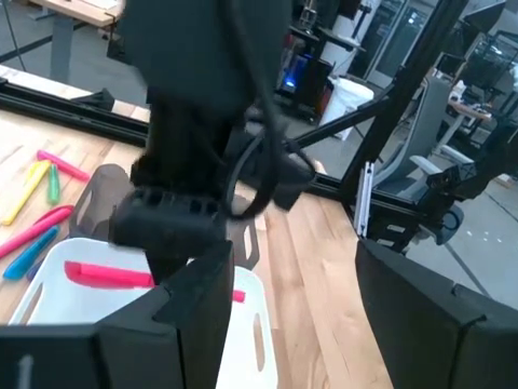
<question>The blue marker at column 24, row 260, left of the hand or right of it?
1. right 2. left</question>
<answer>2. left</answer>
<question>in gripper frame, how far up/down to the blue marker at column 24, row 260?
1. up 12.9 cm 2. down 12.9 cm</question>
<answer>2. down 12.9 cm</answer>
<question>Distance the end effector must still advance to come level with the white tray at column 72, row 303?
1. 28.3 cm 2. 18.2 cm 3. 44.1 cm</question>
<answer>2. 18.2 cm</answer>
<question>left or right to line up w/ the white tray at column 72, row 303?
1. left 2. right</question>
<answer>1. left</answer>
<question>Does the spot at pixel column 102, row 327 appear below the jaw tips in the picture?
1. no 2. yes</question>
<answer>2. yes</answer>
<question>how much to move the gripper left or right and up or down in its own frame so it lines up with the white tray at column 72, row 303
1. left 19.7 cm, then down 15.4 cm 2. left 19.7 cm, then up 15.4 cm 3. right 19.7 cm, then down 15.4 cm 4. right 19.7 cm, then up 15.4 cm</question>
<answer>1. left 19.7 cm, then down 15.4 cm</answer>
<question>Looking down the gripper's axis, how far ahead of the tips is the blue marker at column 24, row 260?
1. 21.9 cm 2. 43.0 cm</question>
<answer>1. 21.9 cm</answer>
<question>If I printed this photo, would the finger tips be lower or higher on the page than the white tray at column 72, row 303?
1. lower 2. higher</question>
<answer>2. higher</answer>
